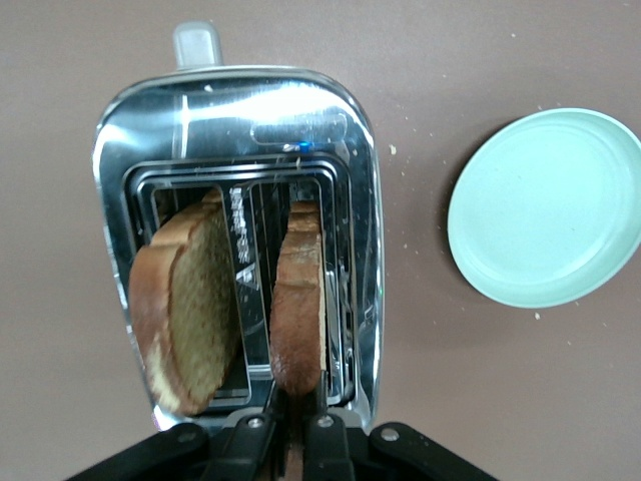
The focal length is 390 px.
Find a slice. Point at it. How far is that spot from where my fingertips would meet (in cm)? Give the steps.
Where the fingertips would meet: at (299, 391), depth ≈ 16.4 cm
Slice: at (181, 280), depth ≈ 19.0 cm
Forward = object depth − fingertip depth = 19.0 − 16.4 = 2.6 cm
Right of the fingertips ≈ -5.9 cm
Down from the fingertips ≈ -4.5 cm
Straight-line distance = √(forward² + right² + down²) = √(2.6² + (-5.9)² + (-4.5)²) = 7.9 cm
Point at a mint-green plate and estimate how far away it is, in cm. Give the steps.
Location: (544, 217)
Opposite edges: (544, 111), (544, 306)
Size in the image = 306 − 111 = 195 px
True size ≈ 19.8 cm
Depth = focal length × true size / size in the image = 390 × 19.8 / 195 = 39.6 cm
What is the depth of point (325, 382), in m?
0.153
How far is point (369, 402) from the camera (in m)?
0.252
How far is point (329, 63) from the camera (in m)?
0.348
